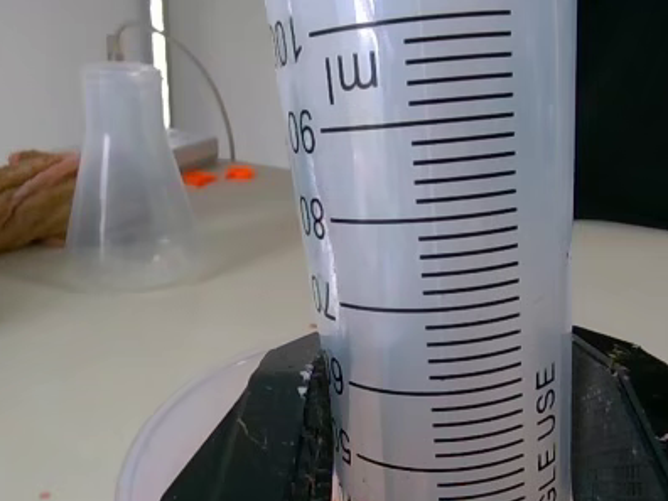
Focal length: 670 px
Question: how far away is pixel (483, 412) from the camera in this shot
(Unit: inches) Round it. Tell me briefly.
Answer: From where the picture was taken, pixel (483, 412) is about 3 inches away.

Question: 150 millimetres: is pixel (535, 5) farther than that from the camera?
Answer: Nope

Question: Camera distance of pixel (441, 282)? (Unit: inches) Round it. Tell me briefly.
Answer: The distance from the camera to pixel (441, 282) is 3 inches.

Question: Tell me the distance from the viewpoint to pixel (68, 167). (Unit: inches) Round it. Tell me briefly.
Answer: Pixel (68, 167) lies at roughly 19 inches from the camera.

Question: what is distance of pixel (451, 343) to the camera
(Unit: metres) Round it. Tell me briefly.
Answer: From the viewpoint of this photo, pixel (451, 343) is 0.08 metres away.

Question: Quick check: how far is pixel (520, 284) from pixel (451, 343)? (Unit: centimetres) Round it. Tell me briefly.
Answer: A string stretched from pixel (520, 284) to pixel (451, 343) would measure 1 centimetre.

